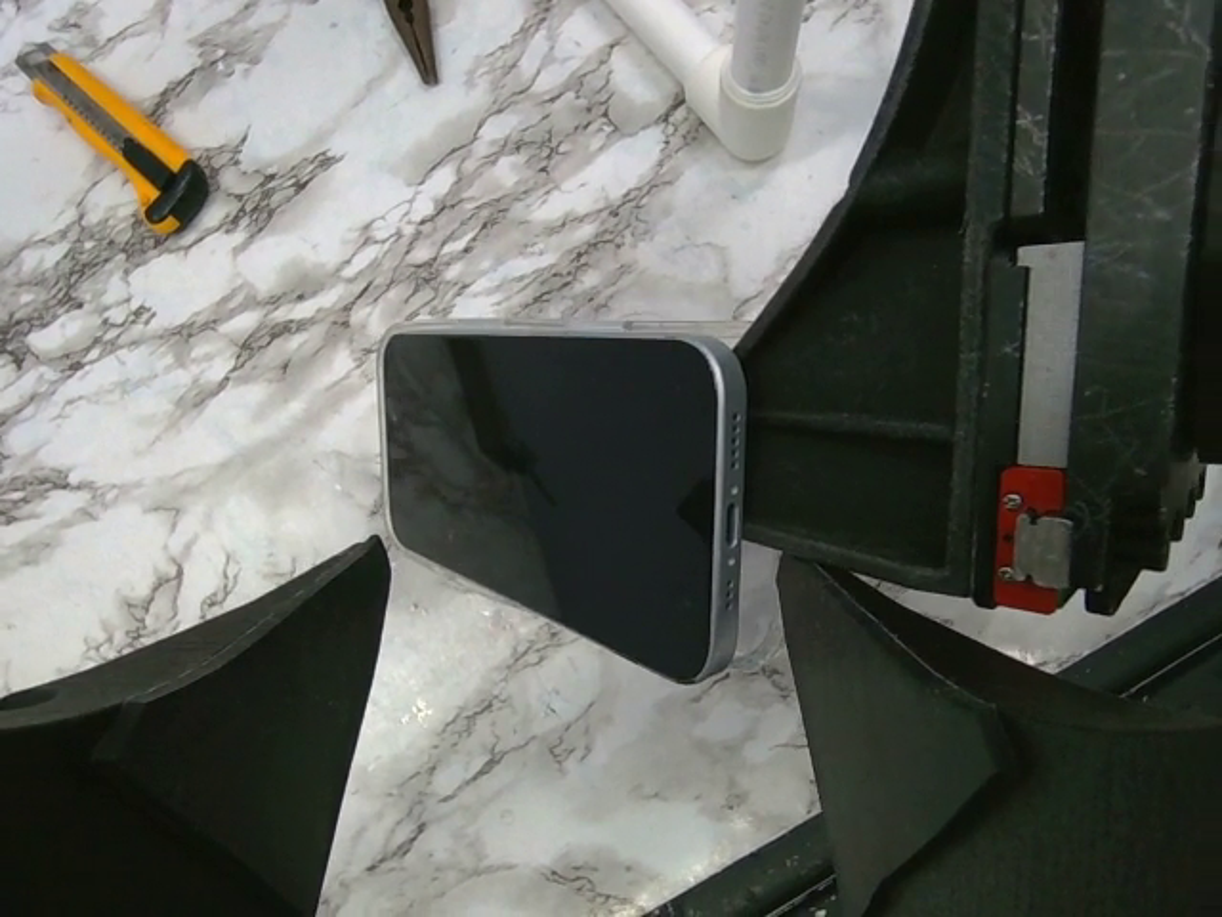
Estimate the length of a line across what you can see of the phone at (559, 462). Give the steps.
Real size ≈ 6.8 cm
Opposite edges: (554, 621), (564, 327)
Size in pixels = sqrt((564 - 554)^2 + (621 - 327)^2) = 294 px
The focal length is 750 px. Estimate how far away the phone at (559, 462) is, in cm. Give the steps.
Depth = focal length * real size / size in pixels = 750 * 6.8 / 294 = 17.3 cm
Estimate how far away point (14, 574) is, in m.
0.350
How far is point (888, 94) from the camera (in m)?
0.111
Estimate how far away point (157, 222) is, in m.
0.366
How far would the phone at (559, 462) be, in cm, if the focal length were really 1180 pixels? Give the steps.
Depth = focal length * real size / size in pixels = 1180 * 6.8 / 294 = 27.3 cm
